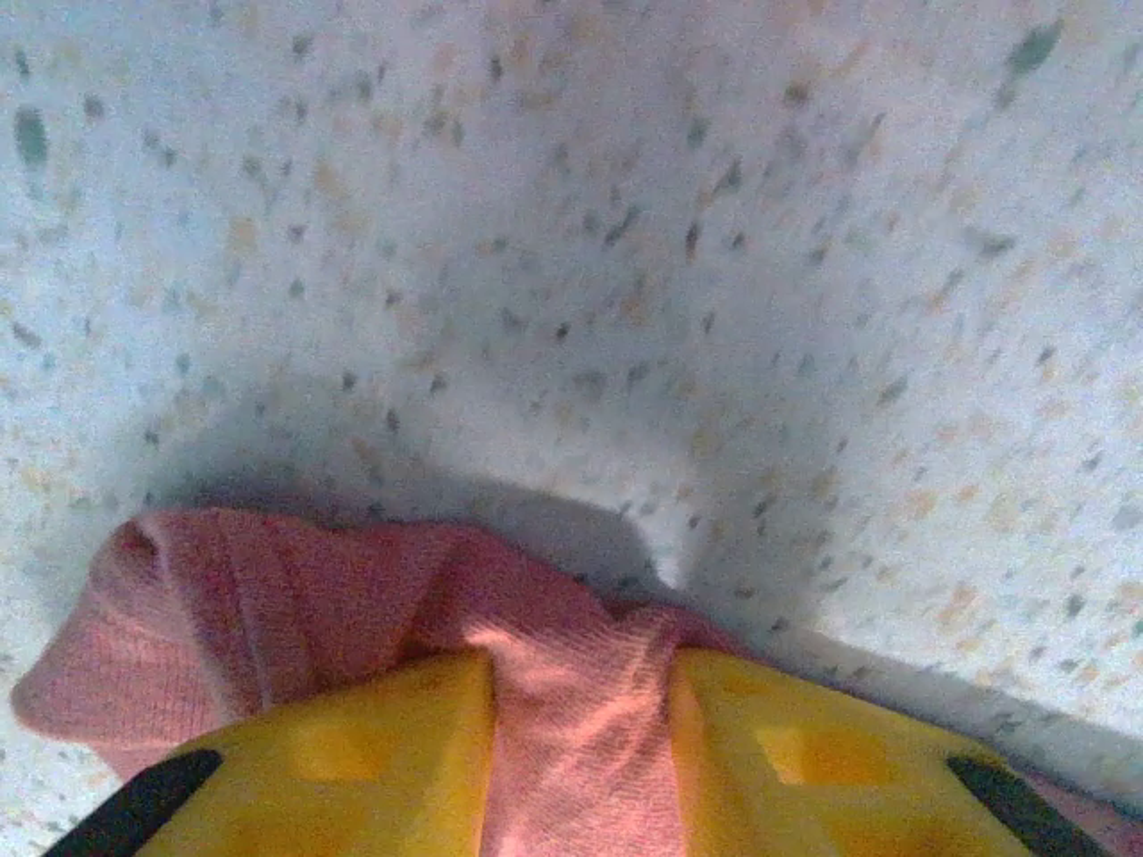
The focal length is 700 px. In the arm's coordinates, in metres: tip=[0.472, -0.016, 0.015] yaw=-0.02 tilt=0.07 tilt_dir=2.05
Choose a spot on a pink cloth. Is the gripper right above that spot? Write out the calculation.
Pink cloth: pixel (270, 590)
Where the gripper would land: (580, 682)
Error right in the picture ≈ -0.034 m
Error up in the picture ≈ 0.020 m
Picture right, in the arm's axes = (cos(yaw), sin(yaw)) = (cos(-0.02), sin(-0.02)) = (1.000, -0.020)
Picture up, in the arm's axes = (-sin(yaw), cos(yaw)) = (0.020, 1.000)
Move = error right * picture right + error up * picture up = -0.034 * (1.000, -0.020) + 0.020 * (0.020, 1.000) = (-0.034, 0.021) m
Target = tip + move = (0.472, -0.016) + (-0.034, 0.021) = (0.438, 0.005) m
Length of the move = sqrt((-0.034)^2 + 0.021^2) = 0.040 m
Lined up (within 0.02 m)? 0.040 >= 0.02, so no
